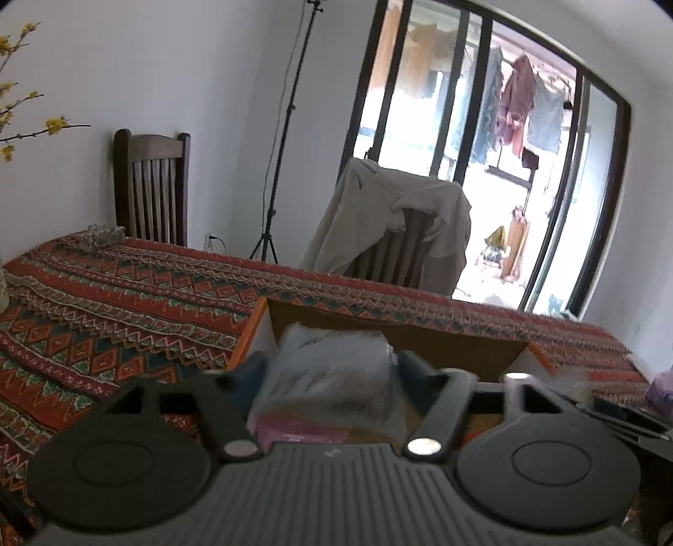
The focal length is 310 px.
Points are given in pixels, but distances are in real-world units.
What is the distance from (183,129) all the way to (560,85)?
339.1 centimetres

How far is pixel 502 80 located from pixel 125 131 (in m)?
2.817

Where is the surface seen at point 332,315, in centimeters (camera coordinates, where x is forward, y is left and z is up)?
(32.4, 0.1, -3.7)

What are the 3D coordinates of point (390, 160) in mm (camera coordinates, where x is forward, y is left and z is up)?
(1891, -365, 766)

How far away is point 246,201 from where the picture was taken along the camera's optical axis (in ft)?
5.769

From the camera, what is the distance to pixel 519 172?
327.6cm

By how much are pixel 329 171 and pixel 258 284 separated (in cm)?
143.6

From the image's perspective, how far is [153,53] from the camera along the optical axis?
580 millimetres

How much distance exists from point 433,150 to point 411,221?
1052 millimetres

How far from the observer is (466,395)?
0.266ft

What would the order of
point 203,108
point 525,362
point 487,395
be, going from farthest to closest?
point 203,108, point 525,362, point 487,395

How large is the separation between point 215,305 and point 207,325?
0.177 feet

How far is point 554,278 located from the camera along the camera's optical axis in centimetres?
228.4

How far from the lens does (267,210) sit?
1.732m

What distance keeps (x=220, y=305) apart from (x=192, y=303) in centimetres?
4.0

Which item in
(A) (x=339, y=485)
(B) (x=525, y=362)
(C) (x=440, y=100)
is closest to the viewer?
(A) (x=339, y=485)

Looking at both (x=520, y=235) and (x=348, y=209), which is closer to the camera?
(x=348, y=209)

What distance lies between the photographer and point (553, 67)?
1947 millimetres

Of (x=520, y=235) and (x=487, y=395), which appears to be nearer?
(x=487, y=395)

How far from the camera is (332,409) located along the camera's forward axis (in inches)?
4.69

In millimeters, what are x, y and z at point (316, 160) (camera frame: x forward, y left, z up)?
(1733, 101, 691)

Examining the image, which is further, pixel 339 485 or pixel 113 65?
pixel 113 65

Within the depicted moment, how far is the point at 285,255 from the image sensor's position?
1.868m
